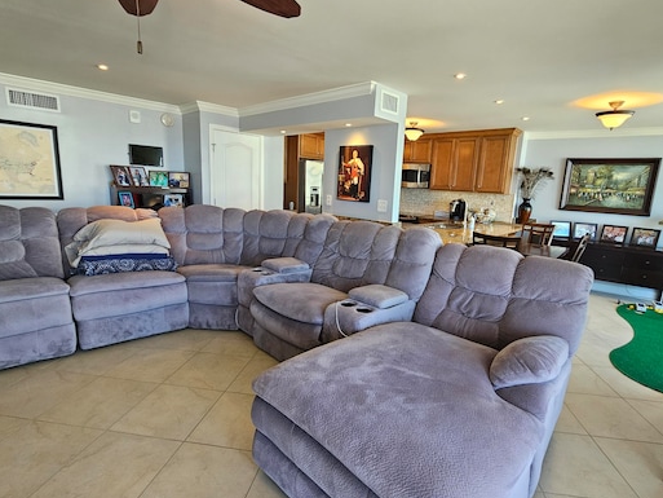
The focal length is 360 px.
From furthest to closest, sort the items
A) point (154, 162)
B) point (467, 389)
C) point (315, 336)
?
1. point (154, 162)
2. point (315, 336)
3. point (467, 389)

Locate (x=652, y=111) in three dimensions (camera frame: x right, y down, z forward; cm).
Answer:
(372, -158, 401)

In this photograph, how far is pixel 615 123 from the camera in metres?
3.79

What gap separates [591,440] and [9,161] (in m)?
5.98

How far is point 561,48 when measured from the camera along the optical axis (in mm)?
2438

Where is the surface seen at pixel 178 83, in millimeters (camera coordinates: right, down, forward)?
(-1643, -1791, 4053)

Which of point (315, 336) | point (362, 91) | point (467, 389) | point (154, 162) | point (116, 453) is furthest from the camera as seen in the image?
point (154, 162)

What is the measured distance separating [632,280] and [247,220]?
5.35 m

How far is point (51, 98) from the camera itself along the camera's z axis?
4.44m

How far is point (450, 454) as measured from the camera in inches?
41.7

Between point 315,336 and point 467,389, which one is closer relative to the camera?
point 467,389

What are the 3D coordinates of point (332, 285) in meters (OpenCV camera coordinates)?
(0.02, 0.31, 3.00)

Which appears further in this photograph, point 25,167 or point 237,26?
point 25,167

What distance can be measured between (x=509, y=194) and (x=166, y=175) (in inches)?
214

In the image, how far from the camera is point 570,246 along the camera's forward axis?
5.52 metres

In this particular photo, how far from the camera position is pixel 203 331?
3.27 metres

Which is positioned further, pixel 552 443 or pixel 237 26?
pixel 237 26

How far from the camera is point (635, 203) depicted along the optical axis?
5138 mm

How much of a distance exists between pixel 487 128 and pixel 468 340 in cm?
484

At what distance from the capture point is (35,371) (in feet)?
8.32

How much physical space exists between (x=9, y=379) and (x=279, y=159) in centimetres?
452

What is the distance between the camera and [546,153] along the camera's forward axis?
581cm

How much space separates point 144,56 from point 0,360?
8.46 feet
